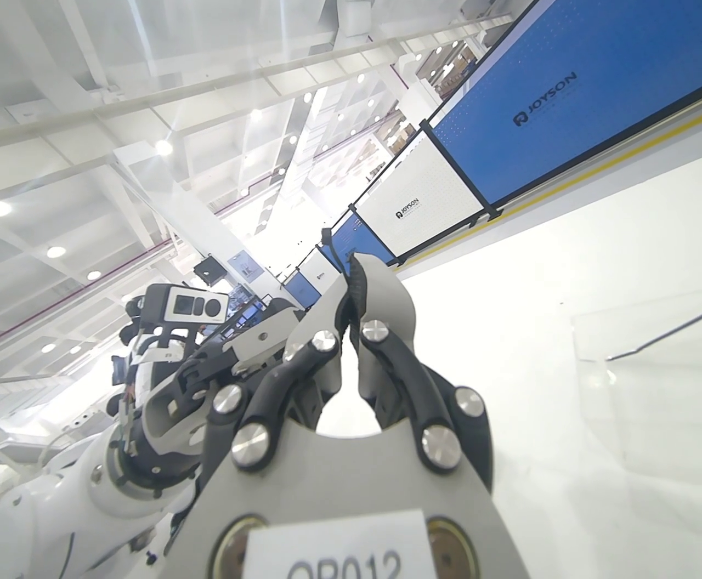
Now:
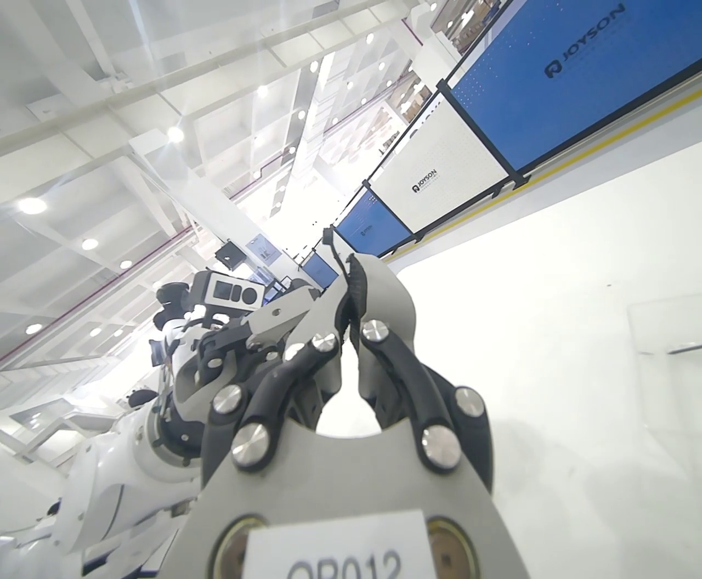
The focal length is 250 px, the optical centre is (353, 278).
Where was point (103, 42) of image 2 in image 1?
[99, 55]
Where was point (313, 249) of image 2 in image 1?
[297, 268]
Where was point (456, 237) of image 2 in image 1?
[435, 262]
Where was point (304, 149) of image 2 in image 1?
[293, 172]
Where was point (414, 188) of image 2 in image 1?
[398, 214]
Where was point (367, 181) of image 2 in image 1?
[353, 205]
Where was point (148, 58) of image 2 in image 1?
[144, 75]
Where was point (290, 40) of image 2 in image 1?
[286, 73]
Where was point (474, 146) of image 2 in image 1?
[452, 179]
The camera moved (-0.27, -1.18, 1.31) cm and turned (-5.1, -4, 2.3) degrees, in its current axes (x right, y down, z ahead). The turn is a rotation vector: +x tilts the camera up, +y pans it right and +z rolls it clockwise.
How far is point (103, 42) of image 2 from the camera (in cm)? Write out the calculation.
In image 1: (99, 55)
Lens distortion: too large to triangulate
Depth by eye ≈ 381.4 cm
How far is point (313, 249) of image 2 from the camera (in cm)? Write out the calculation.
In image 1: (297, 268)
Lens distortion: small
Corrected for the turn = (297, 268) rotated by (5.1, 4, -2.3) degrees = (314, 248)
Parallax in x = 314 − 313 = 1 px, too small to triangulate
Depth by eye ≈ 460.9 cm
